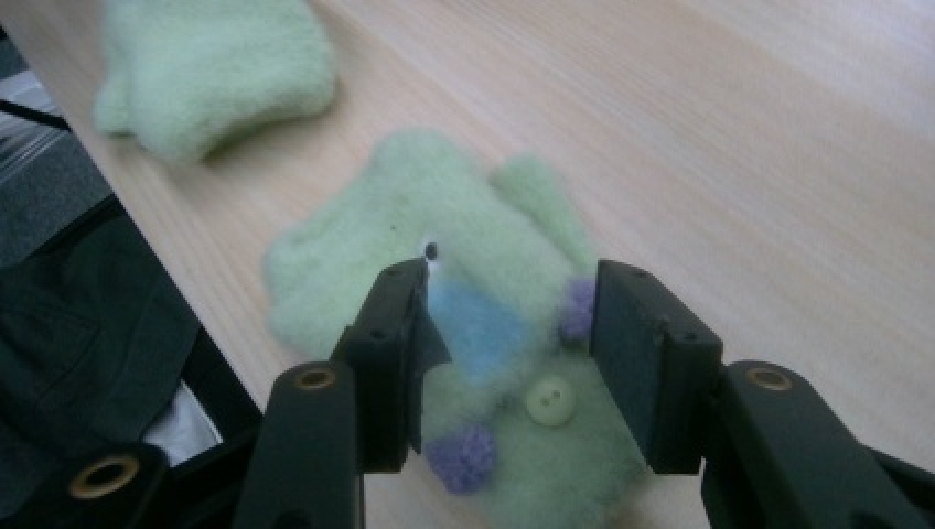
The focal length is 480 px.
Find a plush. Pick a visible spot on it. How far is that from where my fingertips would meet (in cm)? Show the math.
Where the fingertips would meet: pixel (504, 292), depth ≈ 11.2 cm
Plush: pixel (495, 230), depth ≈ 9.8 cm
Ahead = object depth - fingertip depth = 9.8 - 11.2 = -1.4 cm
Right of the fingertips ≈ -0.3 cm
Down from the fingertips ≈ -1.3 cm
Straight-line distance = √(ahead² + right² + down²) = √((-1.4)² + (-0.3)² + (-1.3)²) = 1.9 cm
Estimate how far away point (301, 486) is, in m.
0.048
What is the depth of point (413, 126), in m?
0.163
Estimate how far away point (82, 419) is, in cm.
23.9
